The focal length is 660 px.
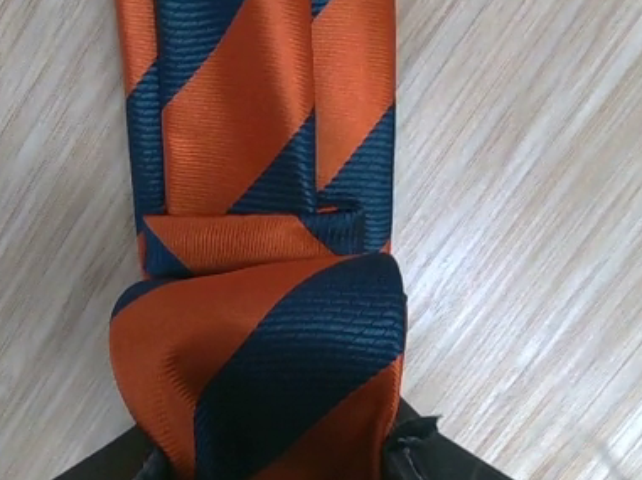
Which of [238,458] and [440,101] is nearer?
[238,458]

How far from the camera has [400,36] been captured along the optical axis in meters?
0.14

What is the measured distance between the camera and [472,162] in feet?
0.48

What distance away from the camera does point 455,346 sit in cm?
15.4

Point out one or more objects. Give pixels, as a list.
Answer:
- striped tie [256,379]

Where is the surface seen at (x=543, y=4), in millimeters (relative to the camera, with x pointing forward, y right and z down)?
(142, 46, -48)

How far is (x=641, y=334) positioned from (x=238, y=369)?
4.15 inches

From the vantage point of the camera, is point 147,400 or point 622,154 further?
point 622,154

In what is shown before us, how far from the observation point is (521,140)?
147 mm

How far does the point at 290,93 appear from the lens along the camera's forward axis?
132 millimetres

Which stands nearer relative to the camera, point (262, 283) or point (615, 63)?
point (262, 283)

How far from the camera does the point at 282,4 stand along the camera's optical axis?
0.13m

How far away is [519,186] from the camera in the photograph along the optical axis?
149 millimetres

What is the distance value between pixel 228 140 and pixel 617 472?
0.13 m

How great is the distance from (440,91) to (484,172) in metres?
0.02

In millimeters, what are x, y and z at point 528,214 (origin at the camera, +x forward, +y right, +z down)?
(150, 46, -5)

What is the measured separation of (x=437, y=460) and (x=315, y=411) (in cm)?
2.4

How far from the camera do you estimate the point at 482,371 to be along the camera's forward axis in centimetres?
15.6
